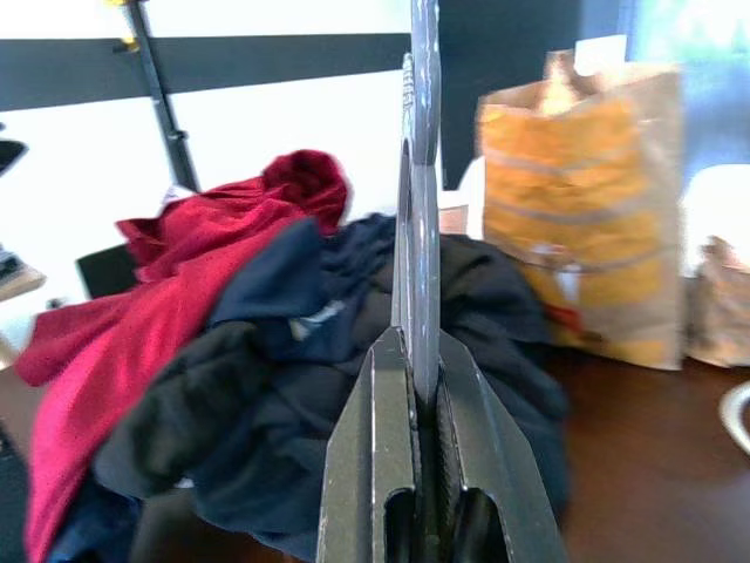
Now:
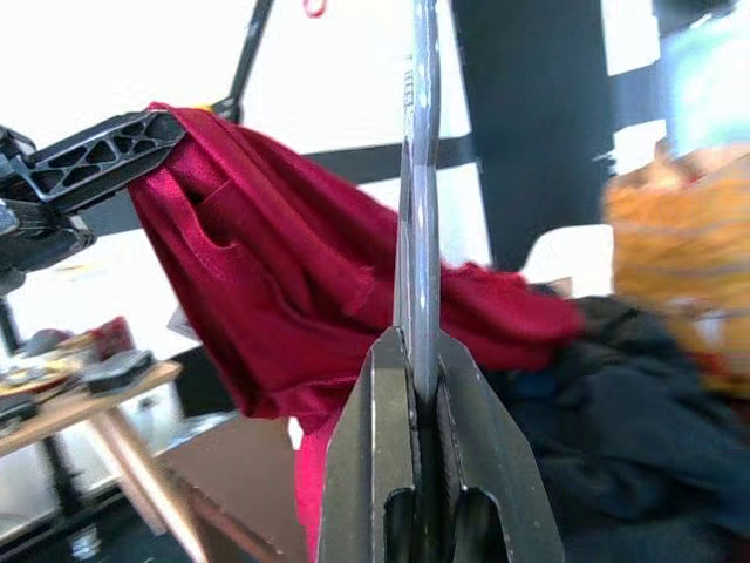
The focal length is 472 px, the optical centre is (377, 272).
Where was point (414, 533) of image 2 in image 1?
on the gripper
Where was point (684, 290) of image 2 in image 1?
[547, 237]
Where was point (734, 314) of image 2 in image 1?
[592, 270]
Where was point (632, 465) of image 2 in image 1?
hidden
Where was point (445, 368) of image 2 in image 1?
on the gripper
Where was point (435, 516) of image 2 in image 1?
on the gripper
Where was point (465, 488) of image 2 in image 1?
on the gripper
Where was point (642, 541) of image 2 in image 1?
hidden
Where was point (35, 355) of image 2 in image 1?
out of view
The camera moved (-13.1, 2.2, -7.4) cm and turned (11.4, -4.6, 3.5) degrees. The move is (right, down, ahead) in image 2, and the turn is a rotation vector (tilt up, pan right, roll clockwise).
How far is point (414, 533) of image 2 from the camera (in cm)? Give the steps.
In image 1: it moves with the camera, so can't triangulate
Depth ≈ 6.5 cm
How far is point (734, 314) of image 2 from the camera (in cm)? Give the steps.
In image 1: (592, 270)
Lens distortion: small
Without the rotation = (592, 270) rotated by (-11.4, 4.6, -3.5) degrees = (646, 352)
Shift in x = 646 − 734 = -88 px
Pixels from centre = 646 − 377 = 269 px
Depth = (focal length × move right − pixels from centre × move ahead) / shift = (472 × (-13.1) − 269 × (-7.4)) / (-88) = (-6183.2 − (-1990.6)) / (-88) = -4192.6 / (-88) = 47.6 cm
